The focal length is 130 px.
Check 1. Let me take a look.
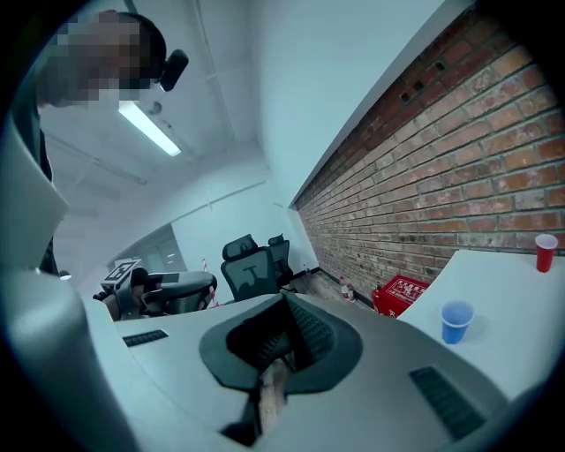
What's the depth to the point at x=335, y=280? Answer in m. 2.12m.
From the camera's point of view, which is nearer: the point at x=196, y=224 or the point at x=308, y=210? The point at x=308, y=210.
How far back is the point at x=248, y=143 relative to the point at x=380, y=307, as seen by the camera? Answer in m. 2.05m.
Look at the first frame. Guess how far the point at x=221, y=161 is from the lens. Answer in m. 2.76m.
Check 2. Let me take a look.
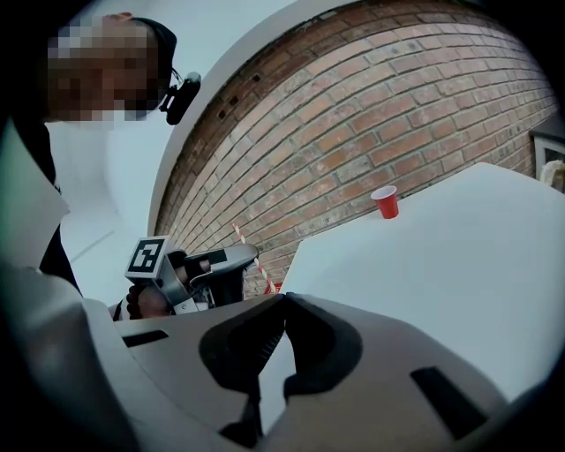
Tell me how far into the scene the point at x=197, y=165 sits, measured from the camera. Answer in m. 0.61m.
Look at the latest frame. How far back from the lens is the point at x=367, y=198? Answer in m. 0.44m.
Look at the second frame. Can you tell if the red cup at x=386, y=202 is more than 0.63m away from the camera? No.
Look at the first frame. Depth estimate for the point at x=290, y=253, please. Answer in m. 2.89m.
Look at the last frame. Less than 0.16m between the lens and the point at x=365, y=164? No.
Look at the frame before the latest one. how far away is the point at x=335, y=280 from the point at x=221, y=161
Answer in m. 3.44m.
